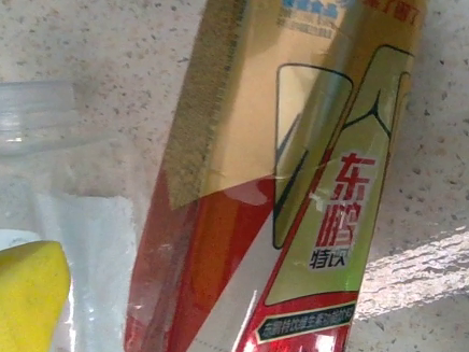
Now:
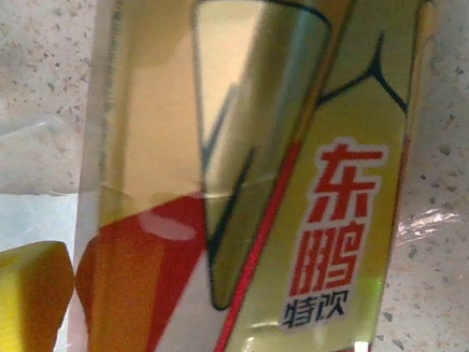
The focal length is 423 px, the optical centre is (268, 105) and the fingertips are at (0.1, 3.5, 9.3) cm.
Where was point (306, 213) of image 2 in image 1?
[330, 193]
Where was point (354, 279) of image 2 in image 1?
[352, 242]
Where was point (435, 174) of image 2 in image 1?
[409, 188]
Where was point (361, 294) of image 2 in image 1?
[356, 253]
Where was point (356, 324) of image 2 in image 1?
[351, 274]
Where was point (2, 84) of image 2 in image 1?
[77, 107]
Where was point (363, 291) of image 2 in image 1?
[356, 251]
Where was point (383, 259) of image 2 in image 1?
[370, 231]
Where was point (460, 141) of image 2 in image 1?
[427, 164]
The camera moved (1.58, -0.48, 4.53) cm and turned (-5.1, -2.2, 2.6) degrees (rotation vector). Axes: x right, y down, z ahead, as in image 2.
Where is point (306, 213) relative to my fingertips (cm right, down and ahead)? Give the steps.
In image 1: (330, 193)
Lens distortion: small
Corrected for the turn = (330, 193) rotated by (5.1, 2.2, -2.6) degrees = (349, 152)
Shift in y = 152 - 213 = -61 px
Pixels from centre = 152 - 105 = 47 px
Depth = (focal length * move down - pixels from centre * move ahead) / shift = (423 * (-0.48) - 47 * 4.53) / (-61) = (-203.04 - 212.91) / (-61) = -415.95 / (-61) = 6.8 cm
Right of the camera = (x - centre x) * depth / focal length = (306 - 268) * 6.8 / 423 = 0.6 cm
Down from the camera = (y - centre y) * depth / focal length = (213 - 105) * 6.8 / 423 = 1.7 cm
From the fingertips = (right, down, depth) - fingertips = (0.6, 1.7, 6.8) - (0.1, 3.5, 9.3) = (0.5, -1.8, -2.5) cm
Between the fingers? no
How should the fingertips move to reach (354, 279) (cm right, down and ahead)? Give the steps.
In image 1: (352, 242)
Lens distortion: small
Corrected for the turn = (352, 242) rotated by (5.1, 2.2, -2.6) degrees = (372, 198)
Shift in y = 198 - 279 = -81 px
Pixels from centre = 198 - 105 = 93 px
Depth = (focal length * move down - pixels from centre * move ahead) / shift = (423 * (-0.48) - 93 * 4.53) / (-81) = (-203.04 - 421.29) / (-81) = -624.33 / (-81) = 7.7 cm
Right of the camera = (x - centre x) * depth / focal length = (354 - 268) * 7.7 / 423 = 1.6 cm
Down from the camera = (y - centre y) * depth / focal length = (279 - 105) * 7.7 / 423 = 3.2 cm
From the fingertips = (right, down, depth) - fingertips = (1.6, 3.2, 7.7) - (0.1, 3.5, 9.3) = (1.5, -0.3, -1.6) cm
Between the fingers? yes
